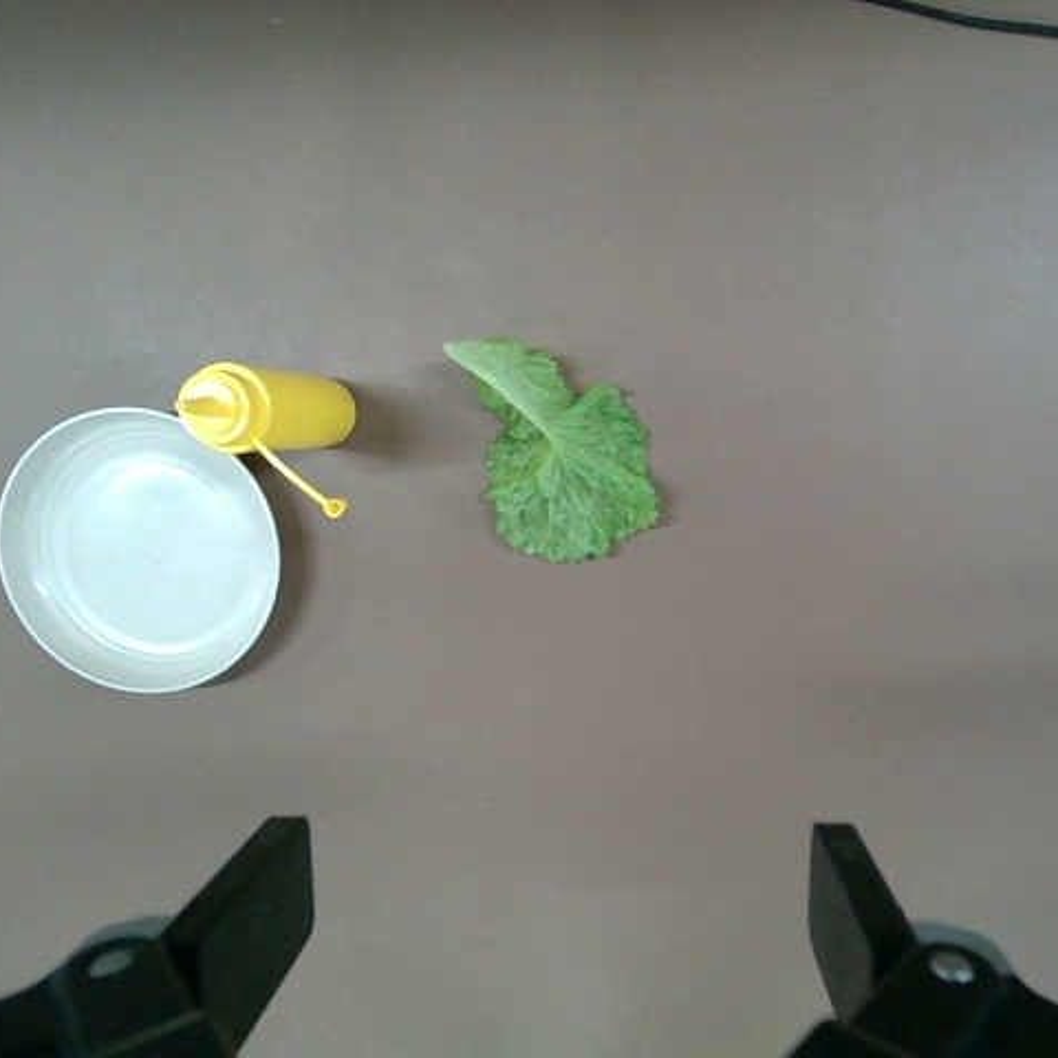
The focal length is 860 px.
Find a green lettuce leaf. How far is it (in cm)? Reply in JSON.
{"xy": [567, 457], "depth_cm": 56.4}
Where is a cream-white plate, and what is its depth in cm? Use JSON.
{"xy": [137, 534], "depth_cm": 59.5}
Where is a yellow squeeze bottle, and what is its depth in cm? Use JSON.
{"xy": [234, 406], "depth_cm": 43.6}
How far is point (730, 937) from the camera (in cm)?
62.7
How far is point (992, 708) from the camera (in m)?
0.595
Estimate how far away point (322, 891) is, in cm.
63.6
